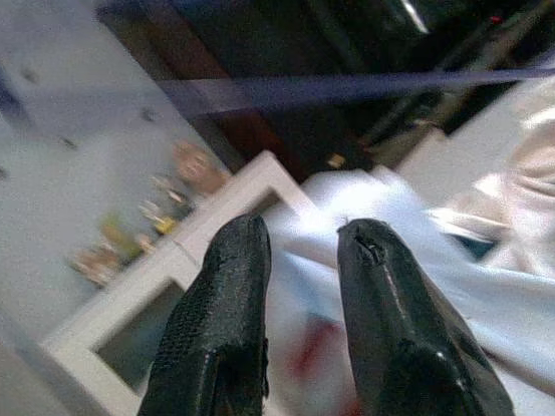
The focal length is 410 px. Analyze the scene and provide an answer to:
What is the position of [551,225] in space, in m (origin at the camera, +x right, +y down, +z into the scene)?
(0.182, 0.011, 0.273)

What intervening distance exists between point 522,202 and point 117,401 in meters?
0.937

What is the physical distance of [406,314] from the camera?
66mm

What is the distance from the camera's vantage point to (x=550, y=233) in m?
0.273

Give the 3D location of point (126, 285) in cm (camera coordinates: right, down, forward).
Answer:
(-35.8, 18.4, 96.6)

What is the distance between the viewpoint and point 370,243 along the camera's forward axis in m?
0.082

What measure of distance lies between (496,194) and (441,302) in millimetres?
376

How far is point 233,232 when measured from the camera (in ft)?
0.278

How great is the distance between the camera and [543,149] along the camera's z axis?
282 millimetres

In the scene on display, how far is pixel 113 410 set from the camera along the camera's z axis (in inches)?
35.85

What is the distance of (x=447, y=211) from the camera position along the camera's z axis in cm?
42.5

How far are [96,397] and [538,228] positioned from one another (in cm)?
94.7

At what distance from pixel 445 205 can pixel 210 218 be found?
0.671 meters

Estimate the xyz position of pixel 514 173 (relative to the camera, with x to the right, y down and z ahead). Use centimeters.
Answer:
(17.1, -2.5, 29.6)

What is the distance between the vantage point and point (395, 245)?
0.082m

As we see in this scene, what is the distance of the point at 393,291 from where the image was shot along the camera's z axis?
7.0 centimetres

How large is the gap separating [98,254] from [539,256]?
120.7cm

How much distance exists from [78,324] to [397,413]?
99.9cm
